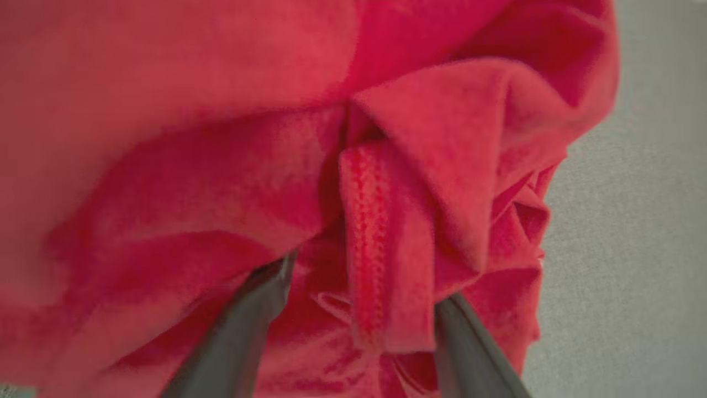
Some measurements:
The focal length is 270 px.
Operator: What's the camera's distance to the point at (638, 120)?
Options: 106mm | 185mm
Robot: 185mm
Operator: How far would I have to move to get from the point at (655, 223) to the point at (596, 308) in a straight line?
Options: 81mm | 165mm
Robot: 81mm
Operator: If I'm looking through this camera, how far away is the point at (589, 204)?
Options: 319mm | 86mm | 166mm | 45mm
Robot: 166mm
